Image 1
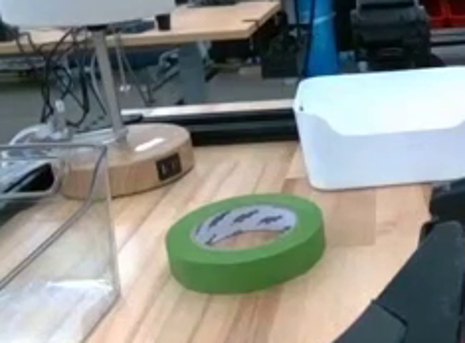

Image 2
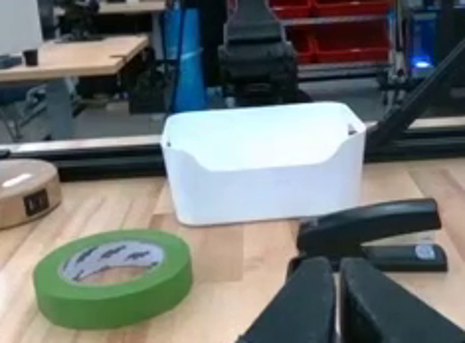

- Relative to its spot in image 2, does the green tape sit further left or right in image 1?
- right
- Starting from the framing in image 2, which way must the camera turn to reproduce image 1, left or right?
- left
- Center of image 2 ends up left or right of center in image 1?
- right
